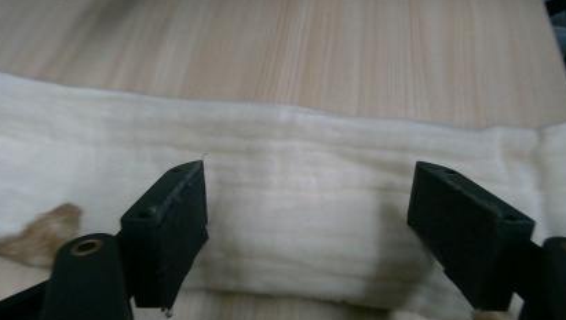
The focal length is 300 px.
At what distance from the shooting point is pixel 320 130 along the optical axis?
13.5 cm

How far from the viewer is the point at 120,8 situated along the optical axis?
16.8cm

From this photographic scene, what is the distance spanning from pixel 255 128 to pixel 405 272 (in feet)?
0.275

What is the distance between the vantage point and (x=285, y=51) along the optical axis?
15.5 cm

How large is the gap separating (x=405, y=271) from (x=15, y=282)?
0.133 m

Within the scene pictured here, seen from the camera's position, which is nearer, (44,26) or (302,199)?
(302,199)

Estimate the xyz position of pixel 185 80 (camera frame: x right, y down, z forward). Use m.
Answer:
(-0.048, -0.039, 0.146)

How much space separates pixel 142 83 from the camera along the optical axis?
0.476 feet

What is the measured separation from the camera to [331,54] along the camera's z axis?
0.508 feet

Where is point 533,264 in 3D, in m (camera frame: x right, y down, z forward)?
(0.054, 0.023, 0.064)

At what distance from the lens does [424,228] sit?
3.51 inches

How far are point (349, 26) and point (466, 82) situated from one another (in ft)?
0.218

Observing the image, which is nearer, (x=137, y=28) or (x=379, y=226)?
(x=379, y=226)

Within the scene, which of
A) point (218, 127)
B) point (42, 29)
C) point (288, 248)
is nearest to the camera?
point (288, 248)

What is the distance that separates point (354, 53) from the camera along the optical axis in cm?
15.5

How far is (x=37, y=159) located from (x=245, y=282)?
10.3 cm

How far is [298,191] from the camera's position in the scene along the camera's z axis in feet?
0.402

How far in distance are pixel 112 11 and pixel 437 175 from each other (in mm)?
184

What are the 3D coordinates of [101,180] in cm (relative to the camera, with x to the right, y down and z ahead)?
(-7.3, 0.8, 11.9)

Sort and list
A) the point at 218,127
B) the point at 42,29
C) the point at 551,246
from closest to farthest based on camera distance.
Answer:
the point at 551,246
the point at 218,127
the point at 42,29

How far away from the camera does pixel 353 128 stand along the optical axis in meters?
0.136

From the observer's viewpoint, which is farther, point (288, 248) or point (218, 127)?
point (218, 127)

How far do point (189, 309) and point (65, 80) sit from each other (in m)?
0.124
